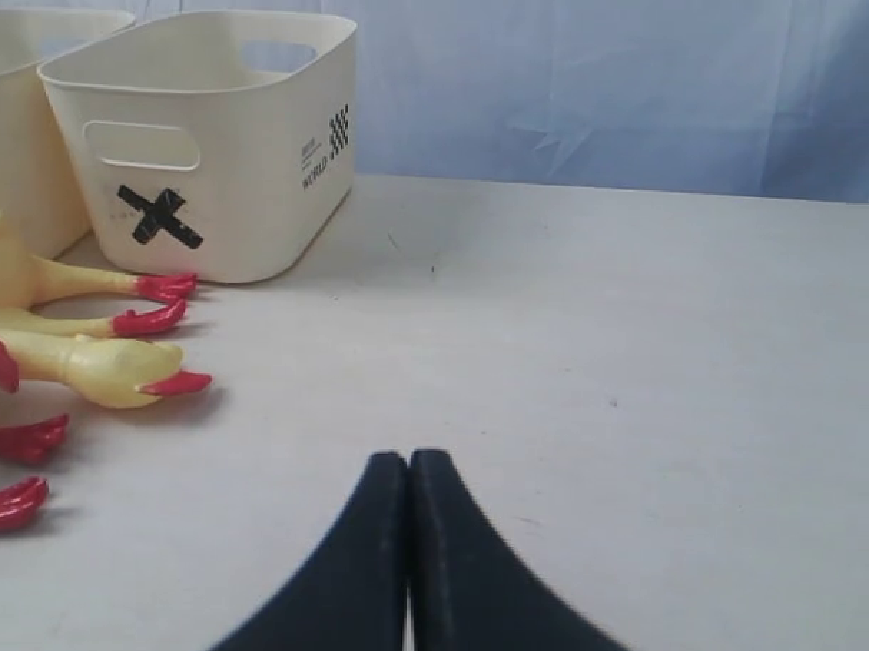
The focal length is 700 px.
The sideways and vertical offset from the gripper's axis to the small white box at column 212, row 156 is 12.0 cm to the left and 0.8 cm up.
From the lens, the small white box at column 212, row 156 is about 44.8 cm away.
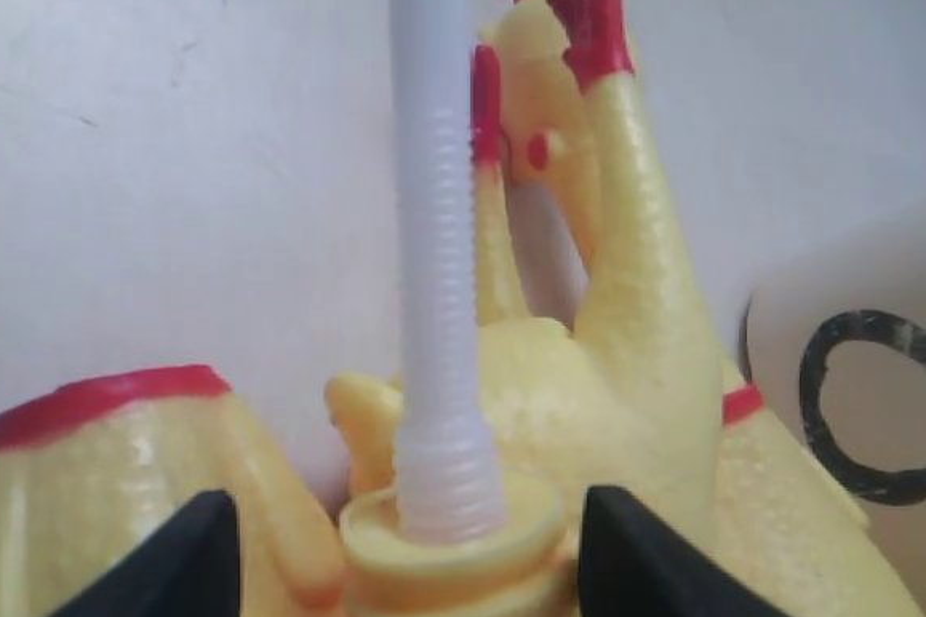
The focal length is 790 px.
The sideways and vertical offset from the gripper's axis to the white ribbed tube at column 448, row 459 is 0.6 cm to the right and 1.1 cm up.
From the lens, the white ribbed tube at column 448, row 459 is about 12.2 cm away.
